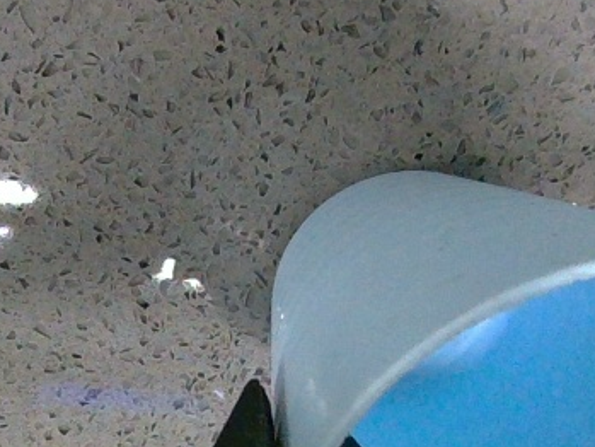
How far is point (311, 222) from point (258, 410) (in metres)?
0.07

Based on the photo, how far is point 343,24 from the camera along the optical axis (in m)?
0.15

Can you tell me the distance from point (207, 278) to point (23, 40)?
0.06 m

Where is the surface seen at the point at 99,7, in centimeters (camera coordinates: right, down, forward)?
(-3.8, -4.2, 13.1)

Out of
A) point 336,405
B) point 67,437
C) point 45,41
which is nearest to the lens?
point 336,405

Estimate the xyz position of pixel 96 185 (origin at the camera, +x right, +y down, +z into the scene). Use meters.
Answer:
(-0.042, -0.008, 0.139)

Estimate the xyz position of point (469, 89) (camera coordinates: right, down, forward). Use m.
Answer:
(0.037, -0.029, 0.156)

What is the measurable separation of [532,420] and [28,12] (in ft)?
0.43

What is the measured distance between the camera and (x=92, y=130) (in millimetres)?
136

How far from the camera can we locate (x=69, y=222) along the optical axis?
0.456 ft

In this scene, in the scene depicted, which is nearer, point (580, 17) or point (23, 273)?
point (23, 273)

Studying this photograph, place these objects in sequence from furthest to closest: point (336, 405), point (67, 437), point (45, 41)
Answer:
point (67, 437) → point (45, 41) → point (336, 405)

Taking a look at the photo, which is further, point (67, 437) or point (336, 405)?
point (67, 437)

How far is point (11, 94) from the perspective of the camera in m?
0.13

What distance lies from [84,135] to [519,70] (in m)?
0.10

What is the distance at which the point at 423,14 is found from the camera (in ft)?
0.49

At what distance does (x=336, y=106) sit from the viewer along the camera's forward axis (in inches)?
5.88

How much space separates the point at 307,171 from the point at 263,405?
7.1 cm

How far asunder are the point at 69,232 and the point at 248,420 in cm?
7.3

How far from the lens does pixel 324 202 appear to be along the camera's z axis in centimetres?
15.4

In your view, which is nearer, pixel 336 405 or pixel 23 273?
pixel 336 405

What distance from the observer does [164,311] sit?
150 mm

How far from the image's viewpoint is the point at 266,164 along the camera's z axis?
0.15 metres
